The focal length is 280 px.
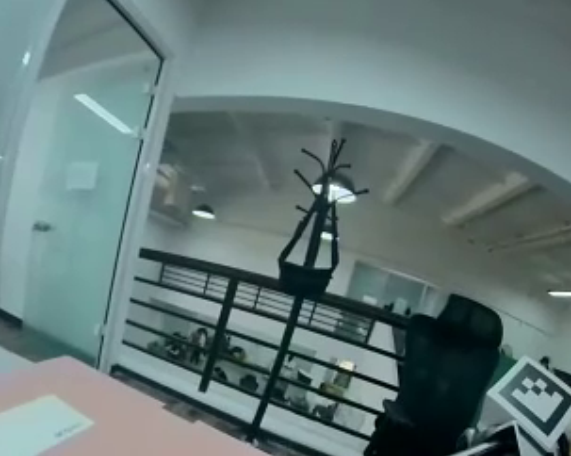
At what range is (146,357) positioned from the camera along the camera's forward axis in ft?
6.088

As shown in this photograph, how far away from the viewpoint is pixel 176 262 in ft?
6.232

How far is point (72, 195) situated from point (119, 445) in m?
2.218

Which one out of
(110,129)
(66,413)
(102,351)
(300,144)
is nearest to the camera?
(66,413)

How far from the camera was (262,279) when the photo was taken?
1809 mm

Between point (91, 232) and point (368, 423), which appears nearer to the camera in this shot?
point (91, 232)

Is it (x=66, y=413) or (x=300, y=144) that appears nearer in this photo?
(x=66, y=413)

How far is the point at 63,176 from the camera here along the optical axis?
181.9cm

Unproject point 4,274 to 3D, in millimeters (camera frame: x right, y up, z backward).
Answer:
(-2443, -216, -1731)

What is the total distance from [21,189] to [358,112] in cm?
265.3

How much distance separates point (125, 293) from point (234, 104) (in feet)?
5.101

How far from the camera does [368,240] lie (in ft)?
14.907

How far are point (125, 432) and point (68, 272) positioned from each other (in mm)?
2079

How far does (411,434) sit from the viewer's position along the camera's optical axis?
93.2 cm

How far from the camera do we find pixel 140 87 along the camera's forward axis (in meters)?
1.871

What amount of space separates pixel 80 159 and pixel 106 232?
0.656 m

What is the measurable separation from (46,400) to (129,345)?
2.139 m

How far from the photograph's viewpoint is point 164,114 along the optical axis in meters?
1.968

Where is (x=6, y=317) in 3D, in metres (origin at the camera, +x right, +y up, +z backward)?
(-2.463, -0.637, -1.658)

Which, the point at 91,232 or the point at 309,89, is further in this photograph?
the point at 309,89

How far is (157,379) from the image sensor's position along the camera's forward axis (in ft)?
5.302

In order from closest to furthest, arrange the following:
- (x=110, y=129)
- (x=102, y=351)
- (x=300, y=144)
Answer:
1. (x=102, y=351)
2. (x=110, y=129)
3. (x=300, y=144)

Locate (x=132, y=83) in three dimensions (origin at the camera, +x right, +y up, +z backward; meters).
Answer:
(-0.957, 1.102, -1.884)
